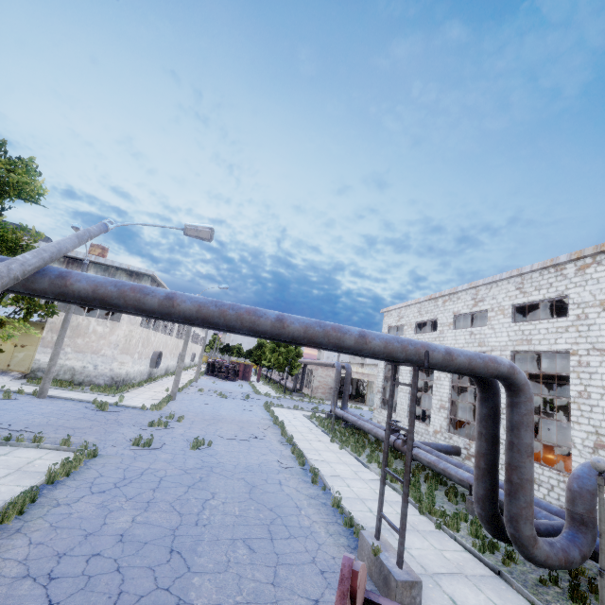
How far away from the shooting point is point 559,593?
7398 millimetres

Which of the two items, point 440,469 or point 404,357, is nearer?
point 404,357

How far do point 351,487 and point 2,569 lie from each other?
10243mm

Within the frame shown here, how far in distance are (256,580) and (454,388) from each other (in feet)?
59.9

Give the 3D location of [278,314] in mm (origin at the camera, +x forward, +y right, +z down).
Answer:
(6402, -510, 250)

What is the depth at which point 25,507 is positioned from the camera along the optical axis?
6922 millimetres

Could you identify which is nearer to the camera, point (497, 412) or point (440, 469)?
point (497, 412)

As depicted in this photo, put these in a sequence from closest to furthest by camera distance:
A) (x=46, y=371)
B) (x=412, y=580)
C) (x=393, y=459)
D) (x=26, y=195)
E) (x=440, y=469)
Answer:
(x=412, y=580) < (x=26, y=195) < (x=440, y=469) < (x=393, y=459) < (x=46, y=371)

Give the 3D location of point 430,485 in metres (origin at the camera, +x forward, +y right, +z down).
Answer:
(12.35, 5.23, 7.47)

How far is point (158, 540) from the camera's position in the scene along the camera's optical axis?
270 inches

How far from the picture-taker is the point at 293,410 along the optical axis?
98.2ft

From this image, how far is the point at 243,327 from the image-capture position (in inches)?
244

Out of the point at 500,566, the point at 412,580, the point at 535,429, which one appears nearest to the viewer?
the point at 412,580

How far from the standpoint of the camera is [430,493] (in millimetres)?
12266

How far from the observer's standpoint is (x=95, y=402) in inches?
731

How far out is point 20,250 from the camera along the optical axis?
9898 millimetres

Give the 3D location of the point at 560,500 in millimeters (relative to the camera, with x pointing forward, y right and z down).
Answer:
(12453, 10605, 8153)

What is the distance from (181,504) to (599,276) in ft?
58.5

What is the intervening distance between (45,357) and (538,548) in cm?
3053

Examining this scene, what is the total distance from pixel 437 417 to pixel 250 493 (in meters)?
15.1

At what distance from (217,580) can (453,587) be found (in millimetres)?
5325

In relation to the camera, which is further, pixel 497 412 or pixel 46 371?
pixel 46 371

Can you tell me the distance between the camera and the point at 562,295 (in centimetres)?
1403
